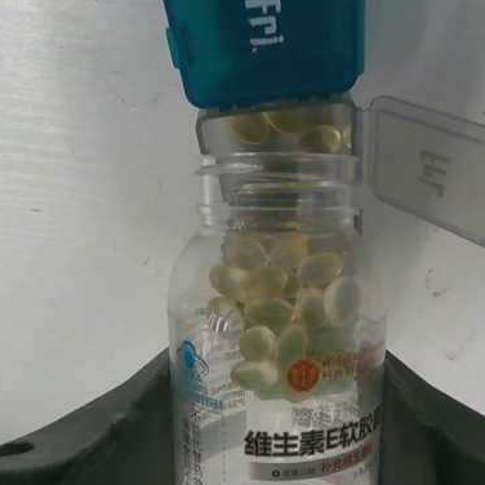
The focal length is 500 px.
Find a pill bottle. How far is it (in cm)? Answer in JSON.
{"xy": [276, 303], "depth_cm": 10.0}
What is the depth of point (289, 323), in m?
0.100
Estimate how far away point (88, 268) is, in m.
0.173
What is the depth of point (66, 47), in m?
0.123
